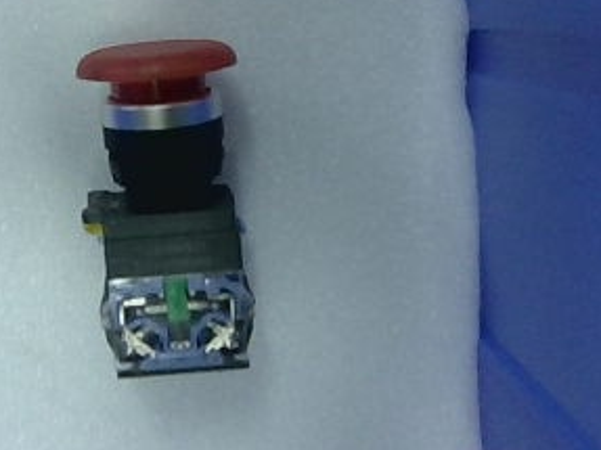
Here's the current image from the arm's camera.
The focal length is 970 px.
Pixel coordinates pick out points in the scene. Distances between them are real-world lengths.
- Straight-line distance, the spot at (135, 178) to the spot at (509, 304)? Tell me briefly.
- ~100 mm
- I need to know if the spot at (101, 191) is closer than 500 mm to the camera.
- Yep
- Tell me the distance from the camera to the spot at (457, 126). Tell me briefly.
- Around 266 mm.
- Tell me if the spot at (336, 220) is nearer to the camera than 160 mm.
- Nope
- What's the distance to the spot at (13, 38) from the camera position? Tell me briefly.
- Close to 247 mm.
